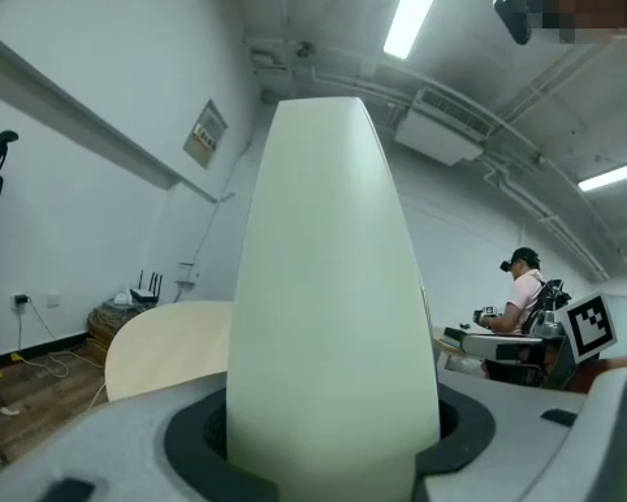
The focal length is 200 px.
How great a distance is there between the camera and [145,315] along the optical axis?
50.0 centimetres

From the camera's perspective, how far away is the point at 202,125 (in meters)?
1.53

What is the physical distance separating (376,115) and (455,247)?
6.768 feet

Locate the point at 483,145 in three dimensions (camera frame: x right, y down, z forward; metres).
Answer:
(2.069, -1.362, 1.814)

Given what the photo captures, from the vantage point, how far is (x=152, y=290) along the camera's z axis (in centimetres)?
143.6

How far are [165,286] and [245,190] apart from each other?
1388 millimetres

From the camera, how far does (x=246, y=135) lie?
7.513 ft

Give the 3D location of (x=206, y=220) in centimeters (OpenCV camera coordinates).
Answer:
(-123.0, -36.2, 211.6)

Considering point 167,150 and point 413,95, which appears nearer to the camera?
point 167,150

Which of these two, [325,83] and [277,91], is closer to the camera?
[325,83]

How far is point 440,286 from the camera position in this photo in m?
2.23

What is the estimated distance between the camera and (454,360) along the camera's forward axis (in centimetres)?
205.1

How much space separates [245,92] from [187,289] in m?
2.35

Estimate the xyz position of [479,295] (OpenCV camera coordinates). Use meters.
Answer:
(2.359, 0.608, 2.232)

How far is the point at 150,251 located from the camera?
4.867 ft

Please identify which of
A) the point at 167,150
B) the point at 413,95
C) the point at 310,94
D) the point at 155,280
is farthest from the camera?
the point at 310,94

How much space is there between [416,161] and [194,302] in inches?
113.10

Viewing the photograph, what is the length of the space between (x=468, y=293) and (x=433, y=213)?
1.22 m

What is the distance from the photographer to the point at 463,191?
7.728 ft

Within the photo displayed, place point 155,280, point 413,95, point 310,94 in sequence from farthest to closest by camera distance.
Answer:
1. point 310,94
2. point 413,95
3. point 155,280

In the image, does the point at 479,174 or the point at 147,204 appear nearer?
the point at 147,204

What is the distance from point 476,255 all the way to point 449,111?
6.278ft

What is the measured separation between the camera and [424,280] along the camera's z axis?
223.0cm
